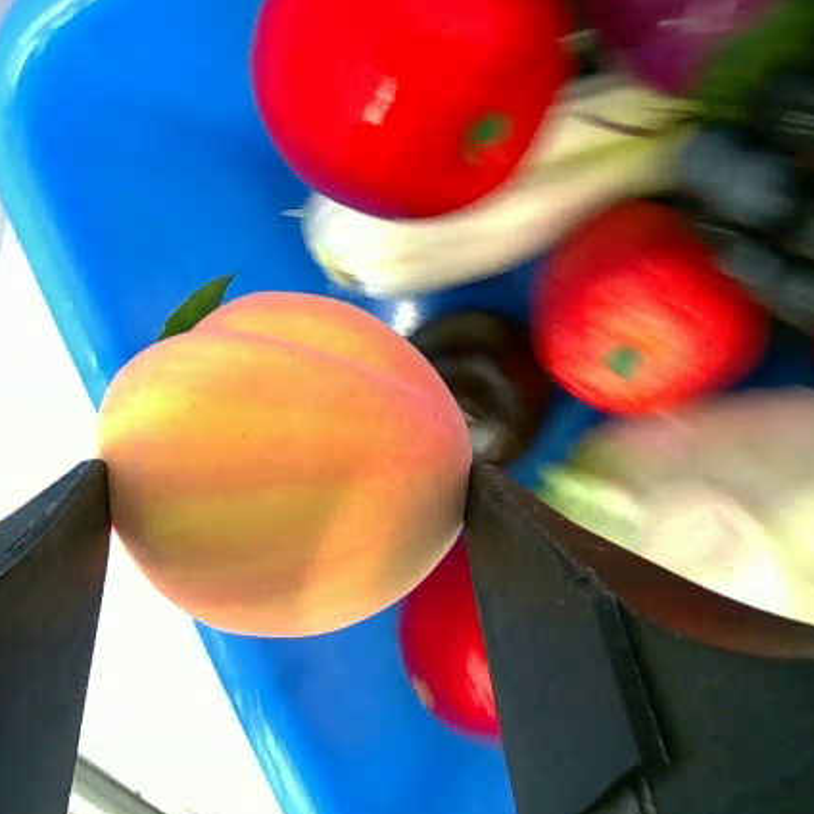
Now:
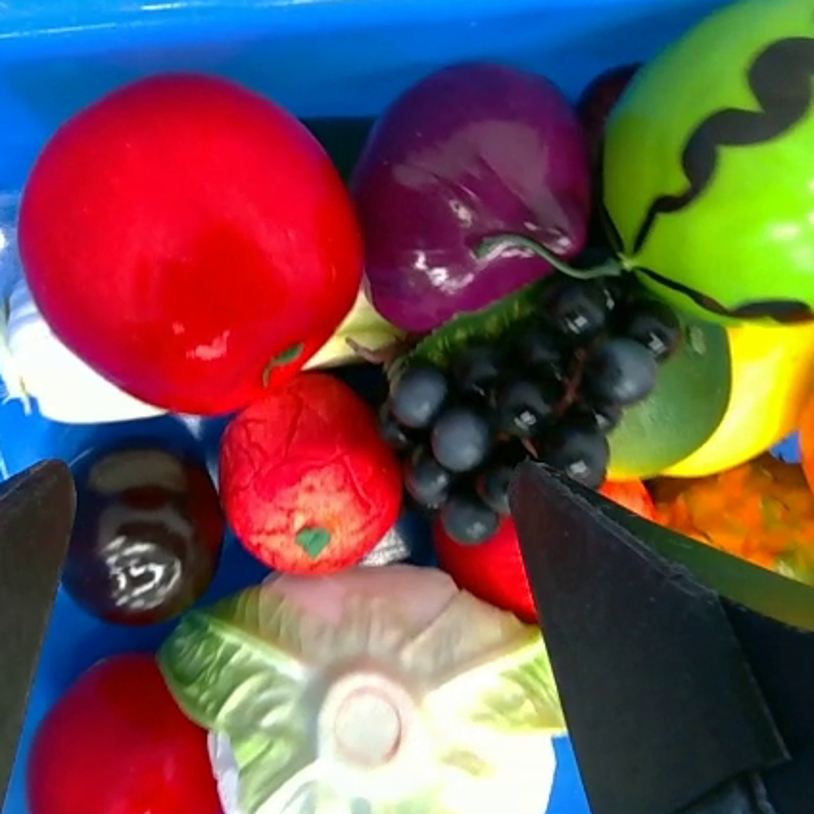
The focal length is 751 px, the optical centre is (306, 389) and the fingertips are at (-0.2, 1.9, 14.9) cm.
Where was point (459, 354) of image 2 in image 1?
[757, 95]
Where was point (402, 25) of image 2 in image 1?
out of view
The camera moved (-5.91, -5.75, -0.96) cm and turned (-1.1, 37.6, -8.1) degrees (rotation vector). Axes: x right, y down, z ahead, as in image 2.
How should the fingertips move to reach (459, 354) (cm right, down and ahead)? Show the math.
Match in image 1: (757, 95)
Lens distortion: small
Without the rotation = (757, 95) rotated by (1.1, -37.6, 8.1) degrees = (253, 148)
Shift in x = 253 - 459 = -206 px
Pixels from centre = 253 - 306 = -53 px
Depth = (focal length · move right - pixels from centre · move ahead) / shift = (751 · (-5.91) - (-53) · (-0.96)) / (-206) = (-4438.41 - 50.88) / (-206) = -4489.29 / (-206) = 21.8 cm
Right of the camera = (x - centre x) · depth / focal length = (459 - 306) · 21.8 / 751 = 4.4 cm
Down from the camera = (y - centre y) · depth / focal length = (354 - 389) · 21.8 / 751 = -1.0 cm
From the fingertips = (right, down, depth) - fingertips = (4.4, -1.0, 21.8) - (-0.2, 1.9, 14.9) = (4.6, -2.9, 6.9) cm
Between the fingers? no
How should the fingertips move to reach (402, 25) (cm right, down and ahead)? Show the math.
Match in image 1: out of view, so can't triangulate
Depth ≈ 15.9 cm
Right of the camera = (x - centre x) · depth / focal length = (402 - 306) · 15.9 / 751 = 2.0 cm
Down from the camera = (y - centre y) · depth / focal length = (25 - 389) · 15.9 / 751 = -7.7 cm
From the fingertips = (right, down, depth) - fingertips = (2.0, -7.7, 15.9) - (-0.2, 1.9, 14.9) = (2.2, -9.6, 1.0) cm
Between the fingers? no
